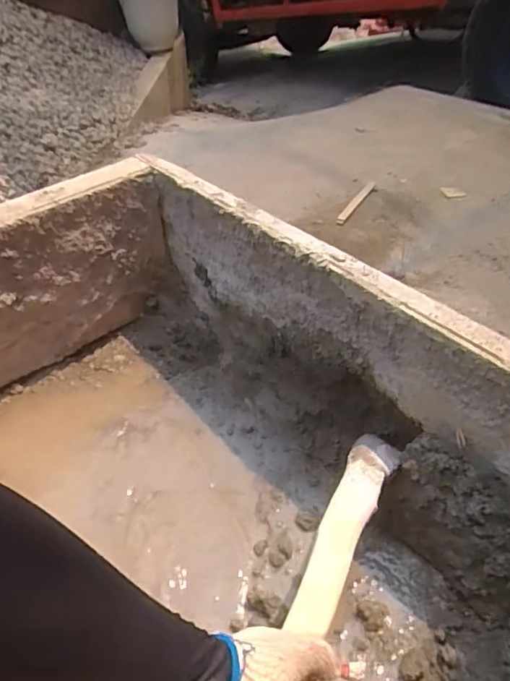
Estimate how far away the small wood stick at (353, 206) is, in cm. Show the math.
Edges: (374, 182), (336, 224)
True size ≈ 16.6 cm
Apparent size = √((374 − 336)² + (224 − 182)²) = 57 px
Focal length ≈ 540 px
Depth = focal length × true size / apparent size = 540 × 16.6 / 57 = 157.3 cm
